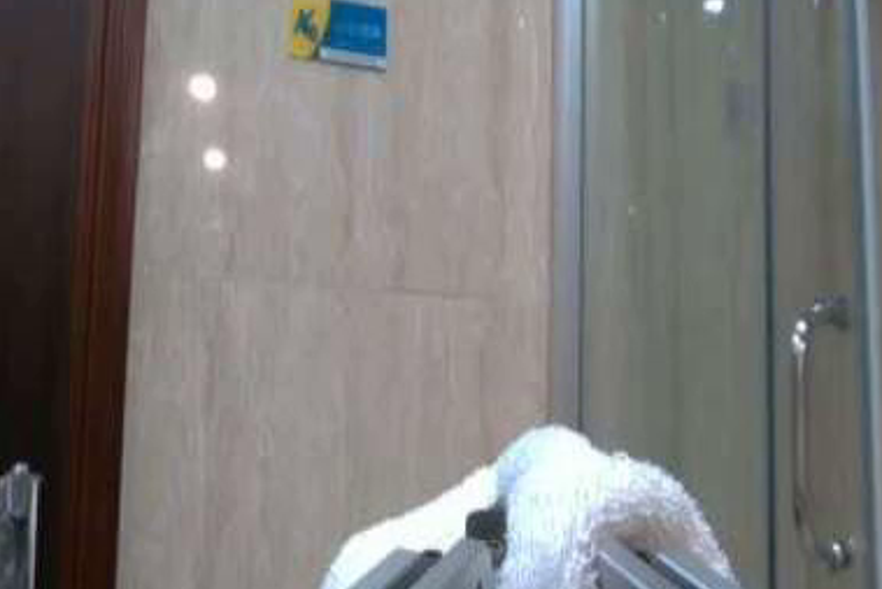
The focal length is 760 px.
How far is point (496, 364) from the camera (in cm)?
95.1
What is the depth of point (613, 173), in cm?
98.0
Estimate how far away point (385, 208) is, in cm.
92.3
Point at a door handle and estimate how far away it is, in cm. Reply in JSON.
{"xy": [10, 527], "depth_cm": 85.2}
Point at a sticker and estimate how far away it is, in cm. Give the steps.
Position in the image: (336, 31)
Edge pixels: (290, 25), (385, 36)
Apparent size = √((385 - 290)² + (36 - 25)²) = 96 px
Physical size ≈ 11.4 cm
Distance = focal length · physical size / apparent size = 760 · 11.4 / 96 = 90.2 cm
